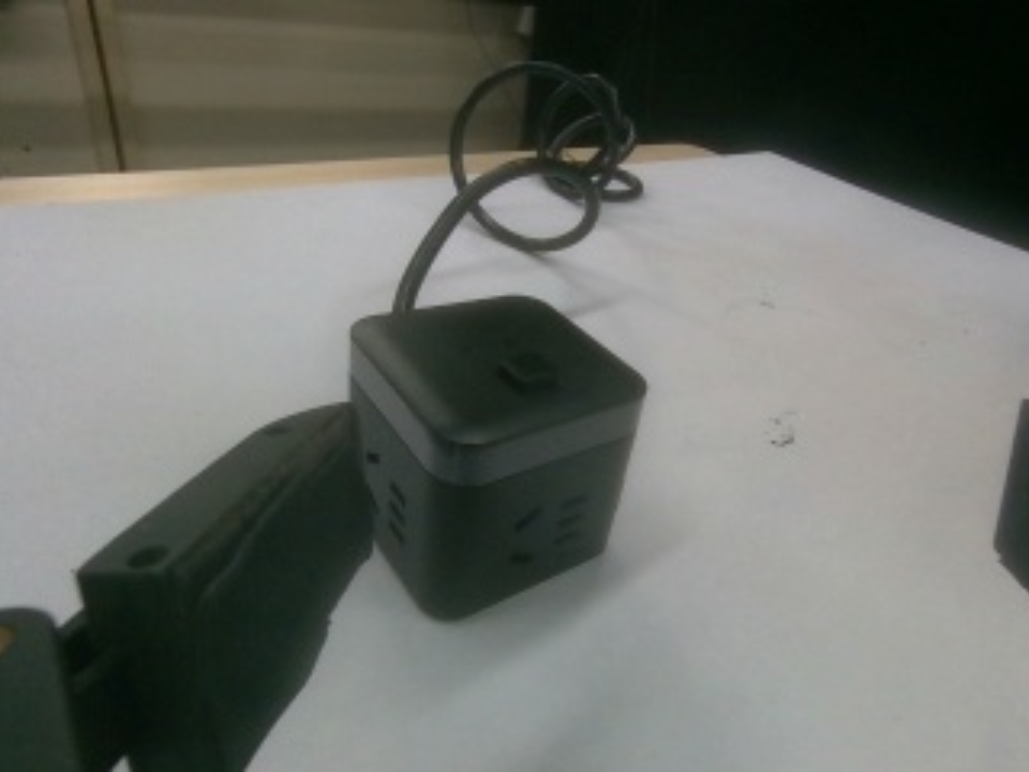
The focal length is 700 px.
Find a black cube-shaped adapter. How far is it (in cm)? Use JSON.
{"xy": [496, 400], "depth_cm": 15.7}
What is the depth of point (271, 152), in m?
1.445
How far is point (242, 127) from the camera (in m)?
1.383
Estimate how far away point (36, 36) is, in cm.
111.3
